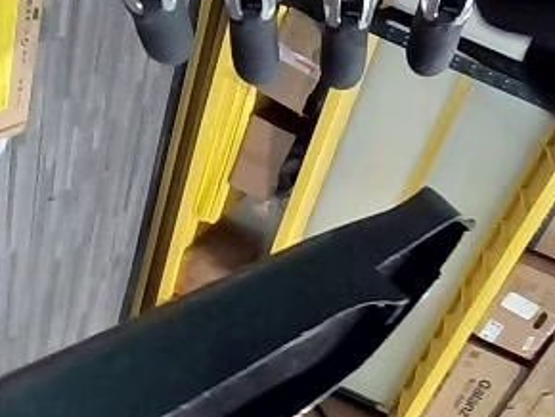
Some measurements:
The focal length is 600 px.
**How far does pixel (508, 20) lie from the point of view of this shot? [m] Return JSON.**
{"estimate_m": 0.073}

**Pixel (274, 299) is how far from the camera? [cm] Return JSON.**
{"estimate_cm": 26.2}

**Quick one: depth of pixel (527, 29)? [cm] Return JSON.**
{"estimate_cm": 7.2}

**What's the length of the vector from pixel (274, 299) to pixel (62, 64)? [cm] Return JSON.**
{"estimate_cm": 136.8}

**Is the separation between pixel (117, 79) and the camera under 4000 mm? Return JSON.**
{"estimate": true}

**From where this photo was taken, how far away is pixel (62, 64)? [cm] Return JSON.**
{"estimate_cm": 147.8}

